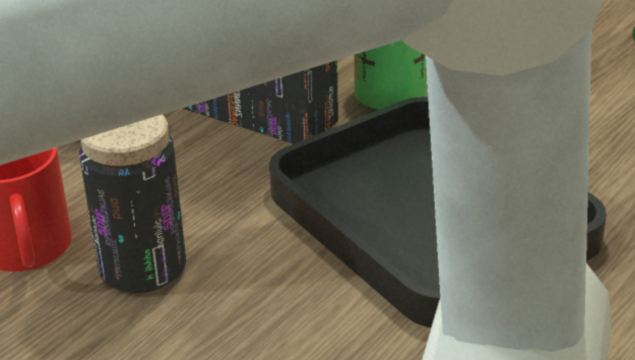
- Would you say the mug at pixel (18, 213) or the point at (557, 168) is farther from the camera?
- the mug at pixel (18, 213)
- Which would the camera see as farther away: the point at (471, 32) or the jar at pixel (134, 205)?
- the jar at pixel (134, 205)
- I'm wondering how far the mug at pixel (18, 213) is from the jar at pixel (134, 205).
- 0.094 metres
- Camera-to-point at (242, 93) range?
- 1.110 metres
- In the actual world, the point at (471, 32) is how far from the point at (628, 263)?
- 0.511 metres
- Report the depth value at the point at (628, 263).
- 0.957 metres
